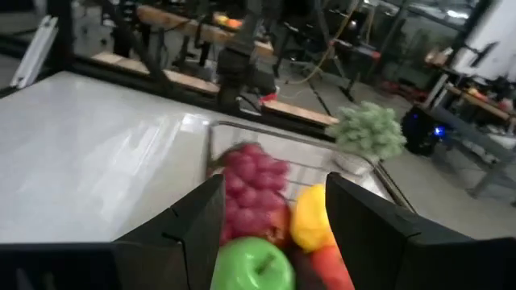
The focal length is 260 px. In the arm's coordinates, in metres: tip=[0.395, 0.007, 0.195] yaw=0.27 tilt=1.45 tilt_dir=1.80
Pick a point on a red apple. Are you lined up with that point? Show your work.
Red apple: at (328, 265)
Where the gripper would land, going straight down: below the picture
Gap right in the picture ≈ 0.105 m
Gap up in the picture ≈ 0.079 m
Picture right, in the arm's axes = (cos(yaw), sin(yaw)) = (cos(0.27), sin(0.27)) = (0.964, 0.267)
Picture up, in the arm's axes = (-sin(yaw), cos(yaw)) = (-0.267, 0.964)
Move = gap right · picture right + gap up · picture up = 0.105 · (0.964, 0.267) + 0.079 · (-0.267, 0.964) = (0.080, 0.104) m
New position = tip + move = (0.395, 0.007) + (0.080, 0.104) = (0.475, 0.111) m
Length of the move = √(0.080² + 0.104²) = 0.131 m
Lined up (within 0.02 m)? 0.131 ≥ 0.02, so no
